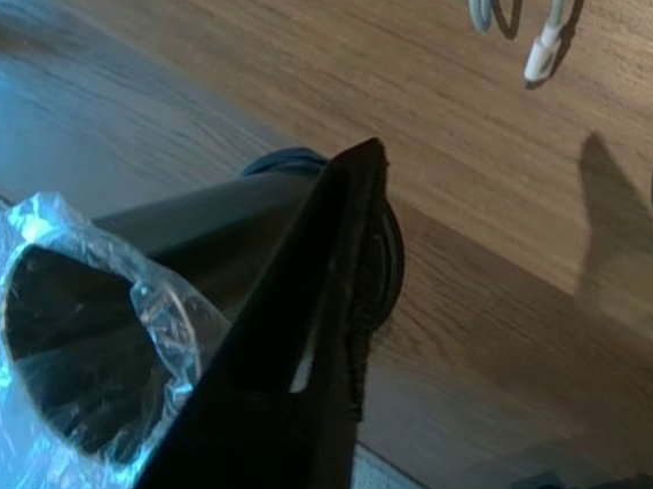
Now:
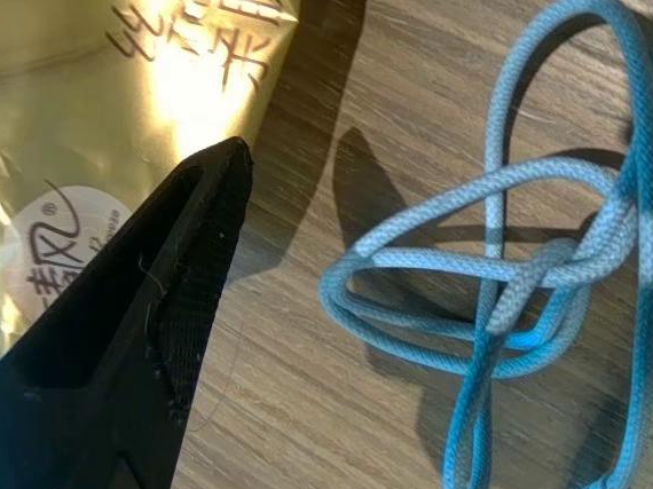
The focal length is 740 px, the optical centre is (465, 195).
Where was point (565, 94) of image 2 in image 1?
out of view
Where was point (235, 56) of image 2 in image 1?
out of view
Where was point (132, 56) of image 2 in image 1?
out of view
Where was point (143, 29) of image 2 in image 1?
out of view
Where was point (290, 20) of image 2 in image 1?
out of view
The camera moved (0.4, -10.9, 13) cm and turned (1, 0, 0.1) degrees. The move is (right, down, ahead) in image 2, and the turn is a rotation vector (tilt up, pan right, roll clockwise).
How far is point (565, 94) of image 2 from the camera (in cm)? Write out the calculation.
Match in image 1: out of view, so can't triangulate
Depth: about 14.6 cm
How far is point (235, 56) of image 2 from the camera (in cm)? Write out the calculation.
Match in image 1: out of view, so can't triangulate
Depth: about 13.5 cm
